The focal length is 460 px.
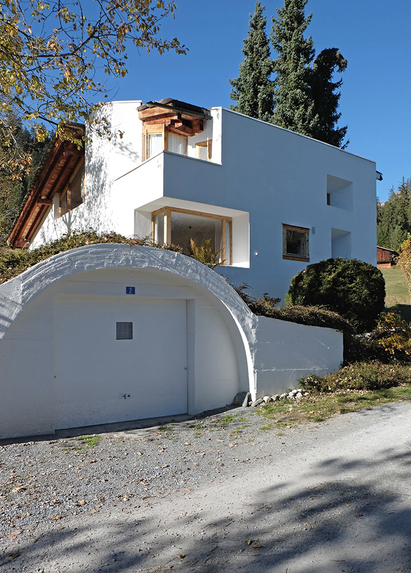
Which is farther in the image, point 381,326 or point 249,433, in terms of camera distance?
point 381,326

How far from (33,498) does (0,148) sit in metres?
19.0

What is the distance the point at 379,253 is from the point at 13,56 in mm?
52034

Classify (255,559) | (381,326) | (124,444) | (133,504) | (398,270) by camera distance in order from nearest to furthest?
(255,559)
(133,504)
(124,444)
(381,326)
(398,270)

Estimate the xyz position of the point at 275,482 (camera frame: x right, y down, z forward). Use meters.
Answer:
(0.90, 2.55, 5.98)

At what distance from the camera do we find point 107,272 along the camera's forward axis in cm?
905

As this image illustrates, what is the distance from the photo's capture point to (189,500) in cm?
556

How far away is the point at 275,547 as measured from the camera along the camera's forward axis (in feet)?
14.0

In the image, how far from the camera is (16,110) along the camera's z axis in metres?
9.60

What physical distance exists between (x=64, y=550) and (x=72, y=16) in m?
9.29

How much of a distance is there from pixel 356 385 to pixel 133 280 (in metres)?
5.95

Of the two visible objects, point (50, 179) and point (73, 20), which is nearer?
point (73, 20)

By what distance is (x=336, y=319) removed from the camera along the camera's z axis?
1213 centimetres

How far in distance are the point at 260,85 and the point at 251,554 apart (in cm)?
2825

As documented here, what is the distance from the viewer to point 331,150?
1828 centimetres

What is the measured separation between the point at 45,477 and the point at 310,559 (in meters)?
3.89

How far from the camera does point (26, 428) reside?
8.05m

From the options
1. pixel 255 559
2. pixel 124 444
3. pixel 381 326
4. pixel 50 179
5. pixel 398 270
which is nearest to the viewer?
pixel 255 559

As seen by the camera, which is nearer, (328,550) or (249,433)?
(328,550)

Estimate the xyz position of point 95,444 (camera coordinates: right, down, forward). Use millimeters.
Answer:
(-1852, 2671, 7789)

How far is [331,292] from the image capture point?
1388 cm

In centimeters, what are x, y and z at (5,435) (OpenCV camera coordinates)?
(-339, 253, 783)

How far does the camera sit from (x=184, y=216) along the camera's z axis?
1543cm
